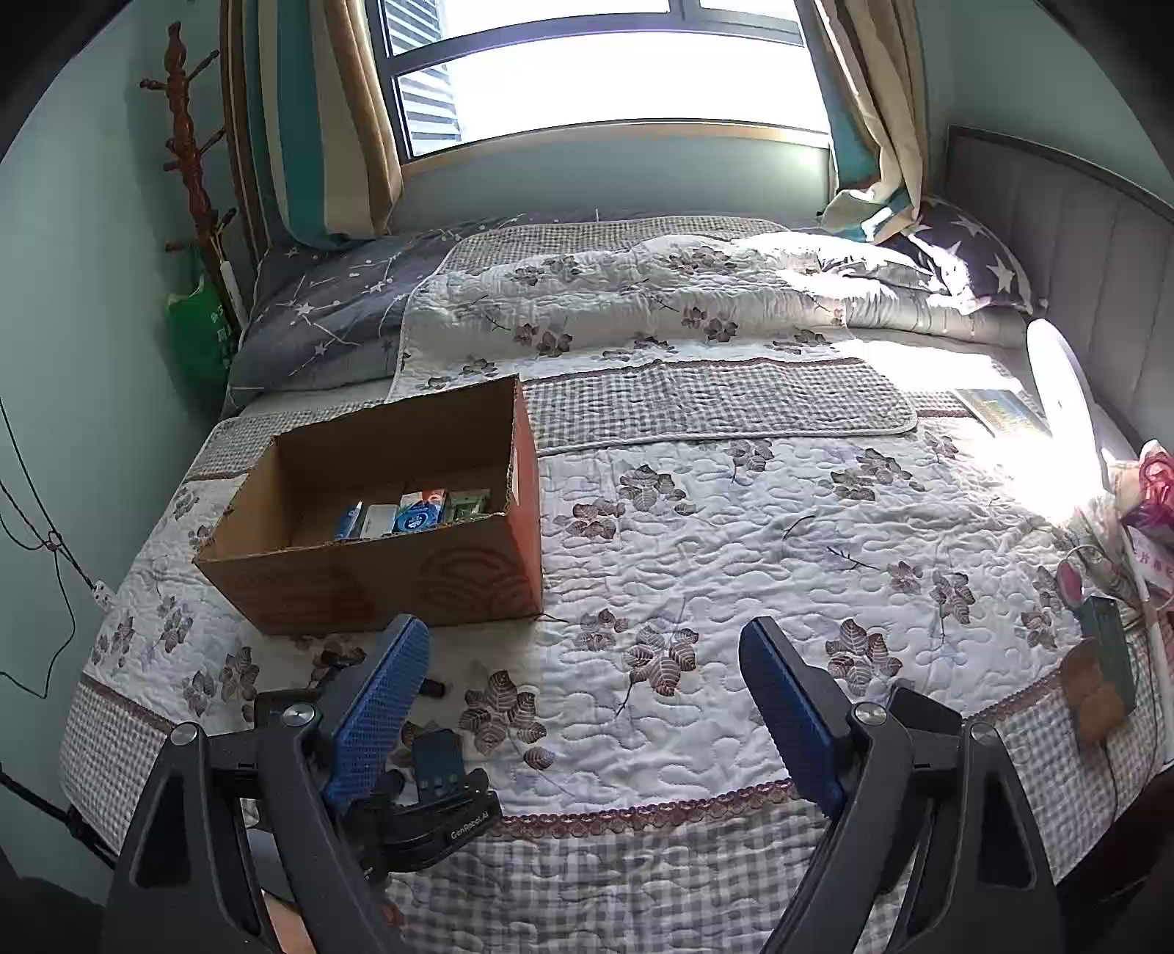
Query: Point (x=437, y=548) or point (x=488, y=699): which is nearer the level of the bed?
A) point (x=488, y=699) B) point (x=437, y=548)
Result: A
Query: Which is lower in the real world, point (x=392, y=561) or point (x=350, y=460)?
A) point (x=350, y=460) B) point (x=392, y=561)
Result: A
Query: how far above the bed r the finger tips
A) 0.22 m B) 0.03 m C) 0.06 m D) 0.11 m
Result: A
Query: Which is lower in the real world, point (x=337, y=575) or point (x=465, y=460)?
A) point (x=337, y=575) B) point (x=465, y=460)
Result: B
